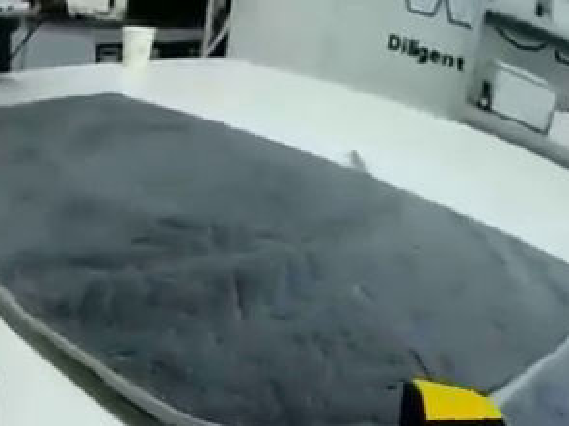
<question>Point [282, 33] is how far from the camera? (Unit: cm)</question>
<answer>269.3 centimetres</answer>
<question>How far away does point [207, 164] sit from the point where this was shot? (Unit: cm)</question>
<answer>34.4 centimetres</answer>
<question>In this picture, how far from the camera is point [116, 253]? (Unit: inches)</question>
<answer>8.1 inches</answer>
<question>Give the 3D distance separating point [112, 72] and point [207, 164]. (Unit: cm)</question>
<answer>50.0 centimetres</answer>
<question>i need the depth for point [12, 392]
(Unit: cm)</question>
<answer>11.5 centimetres</answer>
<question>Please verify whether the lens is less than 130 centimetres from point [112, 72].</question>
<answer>yes</answer>
